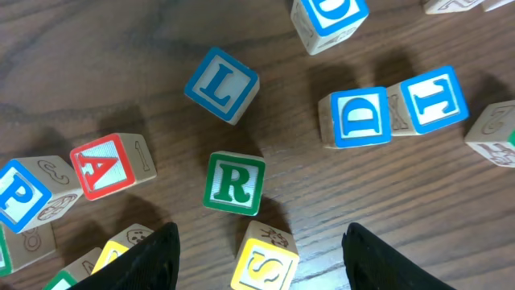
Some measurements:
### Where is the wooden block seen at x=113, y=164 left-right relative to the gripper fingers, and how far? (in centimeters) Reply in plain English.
The left/right gap between the gripper fingers and the wooden block seen at x=113, y=164 measures 7.7 cm left.

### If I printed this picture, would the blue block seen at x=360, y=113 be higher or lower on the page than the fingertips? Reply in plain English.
In the picture, the blue block seen at x=360, y=113 appears higher than the fingertips.

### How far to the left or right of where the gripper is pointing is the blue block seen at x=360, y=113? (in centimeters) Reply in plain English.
Relative to the jaws, the side-to-side position of the blue block seen at x=360, y=113 is 5.4 cm right.

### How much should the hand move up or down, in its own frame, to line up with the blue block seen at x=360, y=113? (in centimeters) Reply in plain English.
Viewed through the wrist-mounted camera, the blue block seen at x=360, y=113 is displaced vertically from the gripper's boresight by 2.6 cm up.

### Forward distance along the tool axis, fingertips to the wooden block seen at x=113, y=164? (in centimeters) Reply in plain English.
Ignoring sideways offset, the wooden block seen at x=113, y=164 is ahead of the fingertips along the tool axis by 4.9 cm.

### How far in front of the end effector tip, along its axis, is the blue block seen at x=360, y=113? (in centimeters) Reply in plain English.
The axial distance from the jaws to the blue block seen at x=360, y=113 is 6.1 cm.

